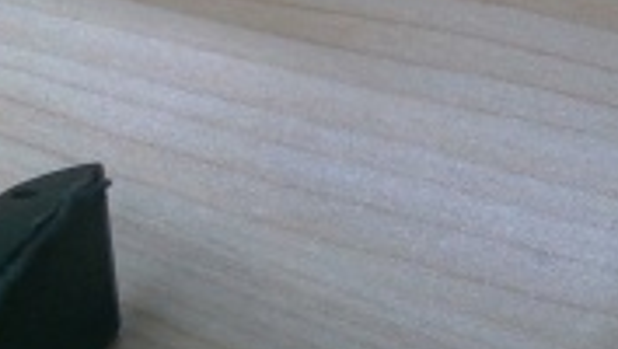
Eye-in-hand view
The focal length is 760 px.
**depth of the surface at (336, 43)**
Its depth is about 5.3 in.

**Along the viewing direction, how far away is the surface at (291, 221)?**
It's 4.7 in away.

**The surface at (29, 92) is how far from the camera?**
Somewhere near 5.3 in.

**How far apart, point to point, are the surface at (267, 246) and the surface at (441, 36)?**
It comes to 1.9 in.

